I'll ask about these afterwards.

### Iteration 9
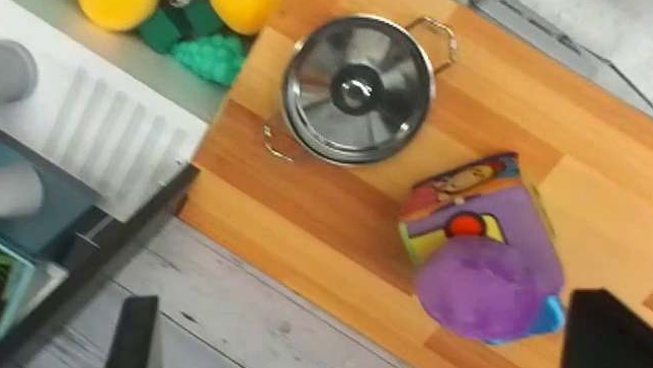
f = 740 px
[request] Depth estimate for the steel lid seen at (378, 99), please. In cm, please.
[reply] 52

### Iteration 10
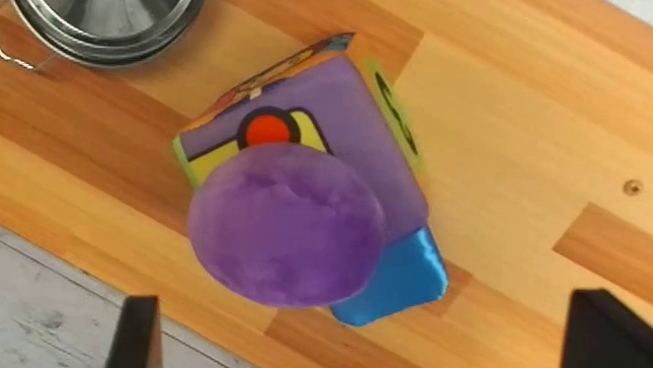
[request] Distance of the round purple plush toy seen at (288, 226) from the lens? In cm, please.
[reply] 24

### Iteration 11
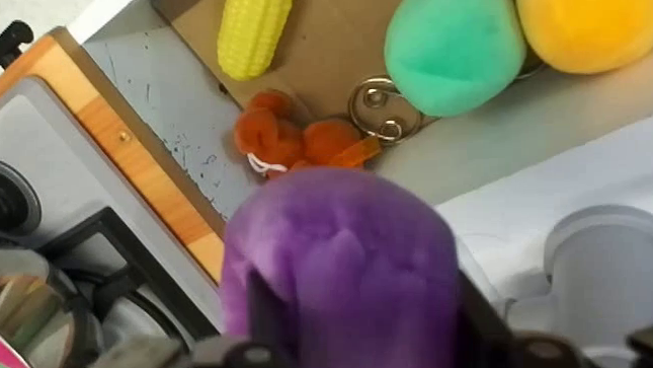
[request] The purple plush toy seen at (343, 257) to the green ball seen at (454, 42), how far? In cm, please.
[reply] 24
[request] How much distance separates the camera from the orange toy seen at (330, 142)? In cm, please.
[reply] 43
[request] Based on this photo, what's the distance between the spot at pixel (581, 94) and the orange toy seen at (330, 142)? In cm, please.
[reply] 14
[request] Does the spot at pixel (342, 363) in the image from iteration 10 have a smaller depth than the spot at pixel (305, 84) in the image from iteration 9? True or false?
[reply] True.
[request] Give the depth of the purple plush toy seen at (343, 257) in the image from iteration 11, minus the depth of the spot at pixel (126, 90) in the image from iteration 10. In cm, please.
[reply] -22
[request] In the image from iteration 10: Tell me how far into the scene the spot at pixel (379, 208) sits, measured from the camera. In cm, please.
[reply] 26
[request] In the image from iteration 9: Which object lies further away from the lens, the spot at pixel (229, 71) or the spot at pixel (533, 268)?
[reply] spot at pixel (229, 71)
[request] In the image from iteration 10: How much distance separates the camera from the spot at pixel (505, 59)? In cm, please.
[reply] 35
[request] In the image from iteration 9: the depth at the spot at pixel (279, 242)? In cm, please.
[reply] 60
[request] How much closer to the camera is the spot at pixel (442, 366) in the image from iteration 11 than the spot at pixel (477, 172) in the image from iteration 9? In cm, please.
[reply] 36
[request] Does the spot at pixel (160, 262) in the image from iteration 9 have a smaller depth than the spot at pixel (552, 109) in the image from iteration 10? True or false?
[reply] False.
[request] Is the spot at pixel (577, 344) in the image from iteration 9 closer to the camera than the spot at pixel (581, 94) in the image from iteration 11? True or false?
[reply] True.
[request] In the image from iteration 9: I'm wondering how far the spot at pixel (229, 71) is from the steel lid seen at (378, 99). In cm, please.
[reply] 17
